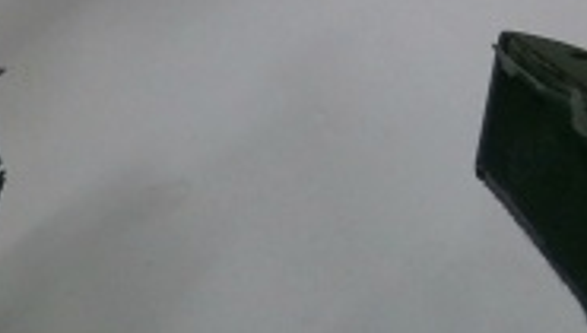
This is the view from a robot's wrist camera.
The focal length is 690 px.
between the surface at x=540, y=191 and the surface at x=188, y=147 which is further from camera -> Of the surface at x=540, y=191 and the surface at x=188, y=147, the one farther from the camera is the surface at x=188, y=147.
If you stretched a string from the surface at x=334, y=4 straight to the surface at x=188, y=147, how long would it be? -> From the surface at x=334, y=4 to the surface at x=188, y=147 it is 2.1 inches.
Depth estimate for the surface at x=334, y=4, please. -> The camera is separated from the surface at x=334, y=4 by 6.7 inches.
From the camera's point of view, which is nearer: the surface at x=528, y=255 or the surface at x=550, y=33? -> Checking the surface at x=528, y=255 against the surface at x=550, y=33, the one with less depth is the surface at x=528, y=255.
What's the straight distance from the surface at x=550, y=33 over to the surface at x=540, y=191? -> The straight-line distance between the surface at x=550, y=33 and the surface at x=540, y=191 is 3.9 inches.
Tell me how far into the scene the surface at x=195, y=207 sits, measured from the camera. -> The camera is separated from the surface at x=195, y=207 by 5.5 inches.
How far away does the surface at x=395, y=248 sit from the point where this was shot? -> From the look of it, the surface at x=395, y=248 is 5.8 inches from the camera.
